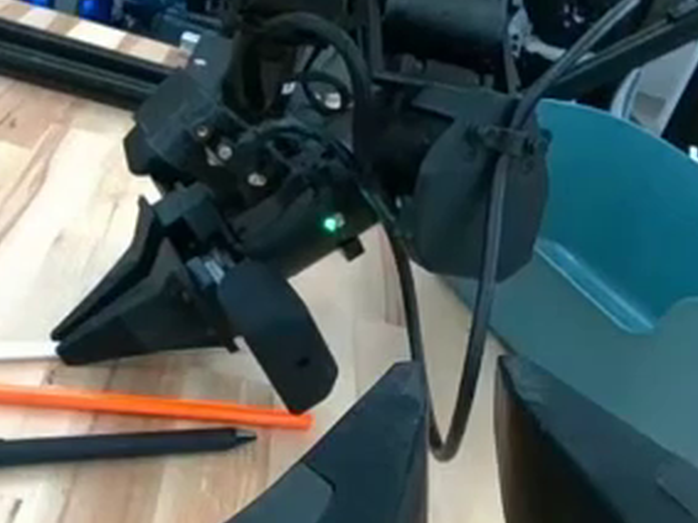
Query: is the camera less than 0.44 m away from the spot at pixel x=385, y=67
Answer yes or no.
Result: Yes
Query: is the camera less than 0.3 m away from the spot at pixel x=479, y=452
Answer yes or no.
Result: No
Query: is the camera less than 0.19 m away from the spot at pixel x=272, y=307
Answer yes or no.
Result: No
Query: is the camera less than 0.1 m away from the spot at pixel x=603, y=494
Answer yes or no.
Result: Yes
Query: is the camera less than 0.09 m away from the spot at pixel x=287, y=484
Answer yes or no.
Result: Yes
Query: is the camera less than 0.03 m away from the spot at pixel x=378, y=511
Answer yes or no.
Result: No
